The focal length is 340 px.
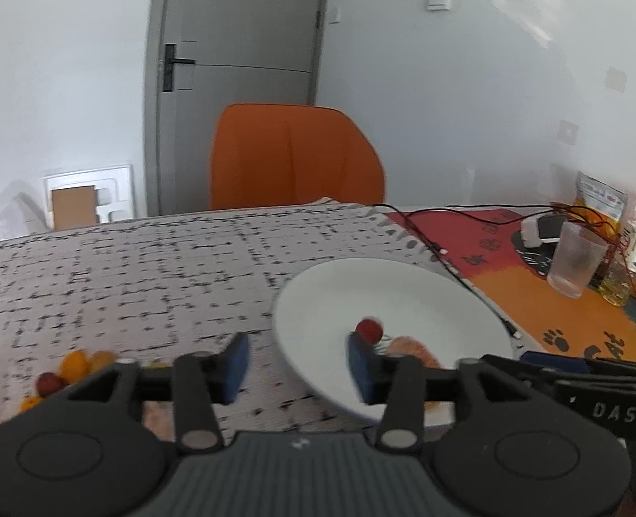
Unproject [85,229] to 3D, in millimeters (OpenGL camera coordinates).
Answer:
(-338, 42, -410)

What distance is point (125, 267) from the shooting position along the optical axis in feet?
1.119

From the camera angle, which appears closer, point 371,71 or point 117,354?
point 117,354

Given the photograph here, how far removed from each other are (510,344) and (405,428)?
0.796 ft

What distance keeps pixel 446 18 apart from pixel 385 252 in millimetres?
947

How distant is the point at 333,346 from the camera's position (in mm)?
279

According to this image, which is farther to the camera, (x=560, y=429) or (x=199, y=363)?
(x=199, y=363)

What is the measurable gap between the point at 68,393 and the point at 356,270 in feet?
0.980

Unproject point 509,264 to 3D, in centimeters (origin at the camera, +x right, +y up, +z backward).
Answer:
(32.0, -1.0, -50.4)

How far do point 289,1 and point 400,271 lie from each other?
1.693 metres

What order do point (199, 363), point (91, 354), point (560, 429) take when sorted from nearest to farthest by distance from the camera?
1. point (560, 429)
2. point (199, 363)
3. point (91, 354)

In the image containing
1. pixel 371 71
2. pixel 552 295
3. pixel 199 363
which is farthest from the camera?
pixel 371 71

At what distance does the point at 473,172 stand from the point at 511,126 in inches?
7.76

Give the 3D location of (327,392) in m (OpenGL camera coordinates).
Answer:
(0.006, -0.083, -0.198)

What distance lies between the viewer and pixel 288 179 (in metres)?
0.824

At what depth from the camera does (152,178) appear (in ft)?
4.948

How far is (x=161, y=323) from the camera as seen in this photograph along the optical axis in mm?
273

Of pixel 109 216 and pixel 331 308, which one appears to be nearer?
pixel 331 308

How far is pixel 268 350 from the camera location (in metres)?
0.271

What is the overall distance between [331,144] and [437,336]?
0.670 meters

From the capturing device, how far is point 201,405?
0.228 feet

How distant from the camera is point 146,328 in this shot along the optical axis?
26.3 centimetres

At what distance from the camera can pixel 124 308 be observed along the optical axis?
279mm
